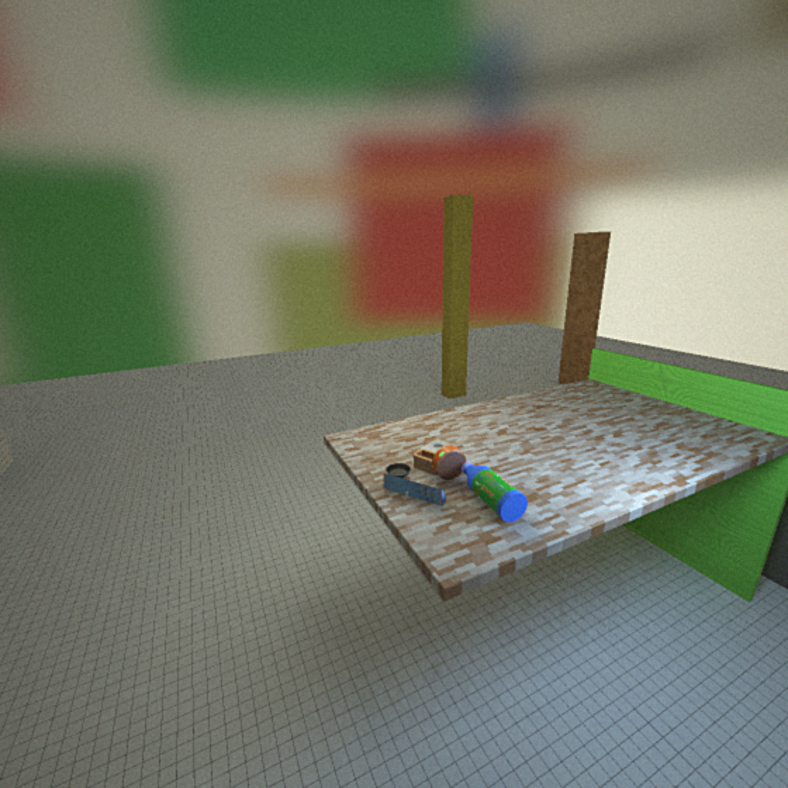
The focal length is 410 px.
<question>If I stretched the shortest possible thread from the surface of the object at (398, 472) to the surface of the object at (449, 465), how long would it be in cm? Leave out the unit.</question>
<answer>5.9</answer>
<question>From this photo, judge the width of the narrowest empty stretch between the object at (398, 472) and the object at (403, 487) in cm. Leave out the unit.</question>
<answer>1.9</answer>
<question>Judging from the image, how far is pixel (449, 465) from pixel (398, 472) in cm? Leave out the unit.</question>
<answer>14.2</answer>
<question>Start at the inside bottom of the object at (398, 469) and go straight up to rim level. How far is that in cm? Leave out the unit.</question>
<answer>1.2</answer>
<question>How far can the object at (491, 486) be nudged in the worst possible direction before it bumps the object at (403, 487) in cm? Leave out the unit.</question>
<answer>6.1</answer>
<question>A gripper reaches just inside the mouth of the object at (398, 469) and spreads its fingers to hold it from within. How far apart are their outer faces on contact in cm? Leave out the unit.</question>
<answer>6.3</answer>
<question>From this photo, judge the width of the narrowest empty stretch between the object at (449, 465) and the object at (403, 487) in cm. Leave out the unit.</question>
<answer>6.3</answer>
